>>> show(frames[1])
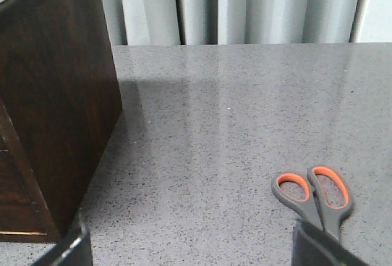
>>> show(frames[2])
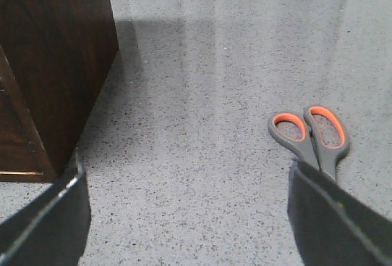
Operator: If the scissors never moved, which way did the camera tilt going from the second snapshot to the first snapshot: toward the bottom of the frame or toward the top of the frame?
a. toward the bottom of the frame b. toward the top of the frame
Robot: b.
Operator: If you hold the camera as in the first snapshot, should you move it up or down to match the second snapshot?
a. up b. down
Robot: b.
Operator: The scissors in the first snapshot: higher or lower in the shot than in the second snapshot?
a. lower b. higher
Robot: a.
